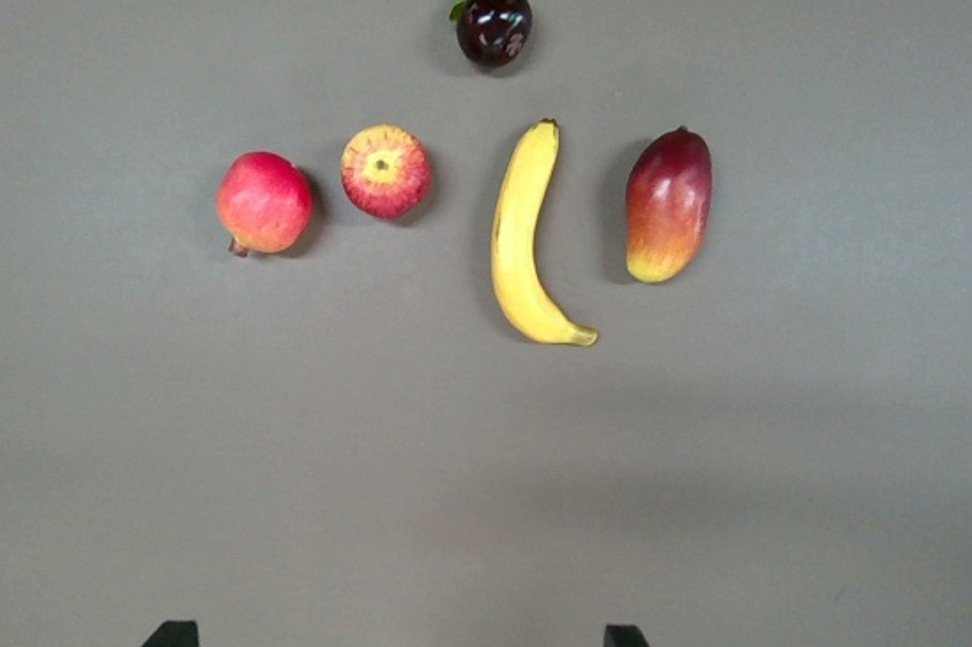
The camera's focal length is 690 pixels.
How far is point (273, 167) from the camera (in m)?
0.540
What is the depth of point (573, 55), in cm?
57.8
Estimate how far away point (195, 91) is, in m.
0.591
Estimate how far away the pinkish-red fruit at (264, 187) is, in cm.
53.7
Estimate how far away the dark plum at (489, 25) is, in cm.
54.3
